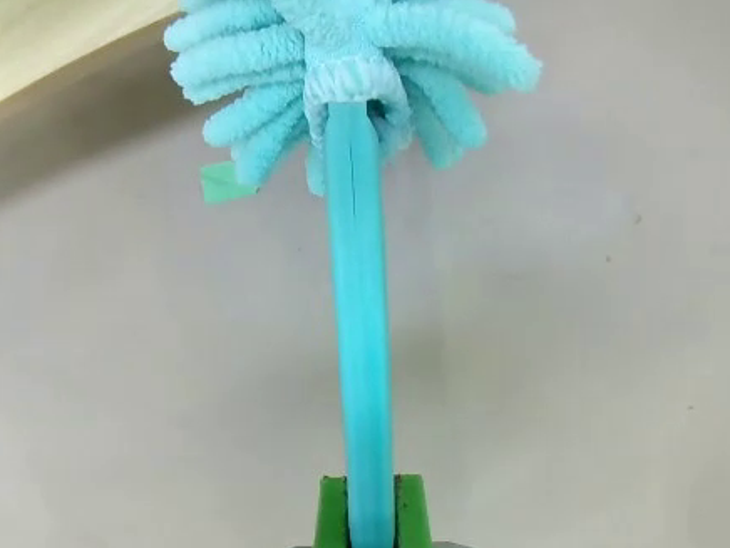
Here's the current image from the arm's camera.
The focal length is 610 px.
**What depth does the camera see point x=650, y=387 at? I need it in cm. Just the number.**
29.9

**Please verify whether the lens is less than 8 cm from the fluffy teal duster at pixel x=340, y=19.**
no

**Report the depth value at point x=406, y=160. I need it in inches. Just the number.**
12.1

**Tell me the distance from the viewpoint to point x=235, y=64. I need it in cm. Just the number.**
12.1

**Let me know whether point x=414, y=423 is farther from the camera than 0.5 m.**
no

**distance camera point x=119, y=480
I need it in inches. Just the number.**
13.8

